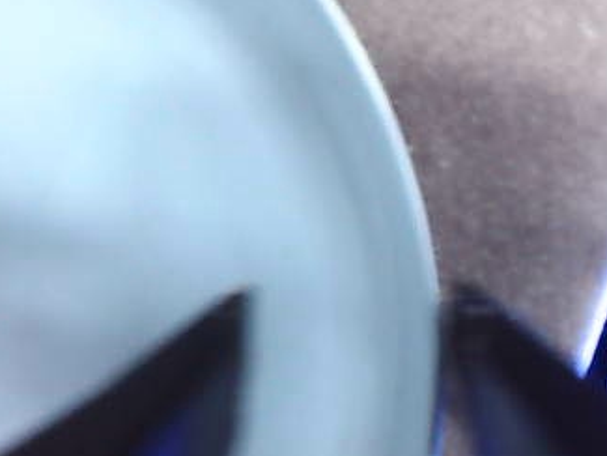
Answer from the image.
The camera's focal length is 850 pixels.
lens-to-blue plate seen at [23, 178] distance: 16.9 centimeters.
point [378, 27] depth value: 15.9 centimeters.
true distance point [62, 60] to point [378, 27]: 6.1 centimeters.
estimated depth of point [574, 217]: 15.2 centimeters.
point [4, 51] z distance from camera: 16.5 centimeters.
